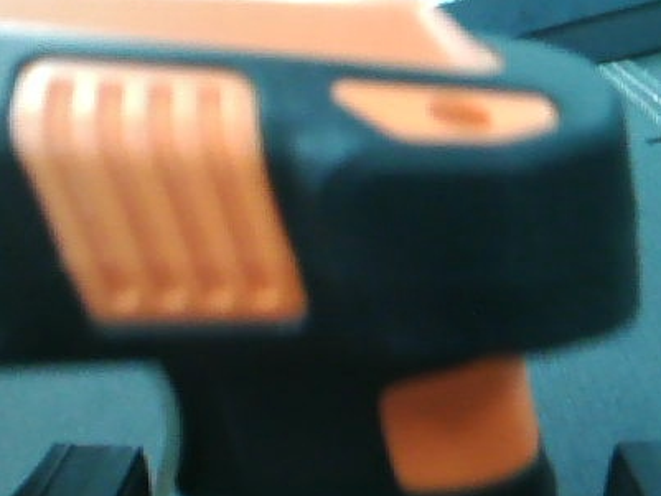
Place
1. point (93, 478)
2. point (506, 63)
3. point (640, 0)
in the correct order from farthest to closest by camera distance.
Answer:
point (640, 0), point (93, 478), point (506, 63)

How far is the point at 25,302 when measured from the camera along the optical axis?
0.289 feet

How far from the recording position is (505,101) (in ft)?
0.282

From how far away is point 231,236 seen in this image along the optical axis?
0.286 ft

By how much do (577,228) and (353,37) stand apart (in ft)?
0.111

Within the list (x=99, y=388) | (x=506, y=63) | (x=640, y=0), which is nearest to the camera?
(x=506, y=63)

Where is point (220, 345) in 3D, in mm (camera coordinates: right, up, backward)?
(-13, -11, -93)

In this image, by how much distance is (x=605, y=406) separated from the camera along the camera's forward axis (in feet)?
0.940

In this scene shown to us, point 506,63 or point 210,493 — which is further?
point 210,493

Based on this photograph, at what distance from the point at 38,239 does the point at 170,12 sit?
0.031 meters

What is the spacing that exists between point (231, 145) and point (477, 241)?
2.8cm

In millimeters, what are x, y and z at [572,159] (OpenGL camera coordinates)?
(26, 10, -88)

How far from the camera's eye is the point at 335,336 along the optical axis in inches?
3.42

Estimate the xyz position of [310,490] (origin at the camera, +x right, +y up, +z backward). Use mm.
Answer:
(-3, -32, -107)

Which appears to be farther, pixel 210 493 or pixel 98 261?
pixel 210 493

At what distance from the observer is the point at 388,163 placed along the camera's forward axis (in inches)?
3.33

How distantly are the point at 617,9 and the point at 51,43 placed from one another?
26.84 inches

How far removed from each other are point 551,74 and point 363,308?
0.029 m

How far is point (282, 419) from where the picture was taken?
103 mm

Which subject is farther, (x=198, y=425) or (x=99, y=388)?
(x=99, y=388)

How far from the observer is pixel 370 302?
8.3 centimetres

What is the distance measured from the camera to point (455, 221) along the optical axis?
0.285 feet

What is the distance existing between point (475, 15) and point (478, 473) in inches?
25.78
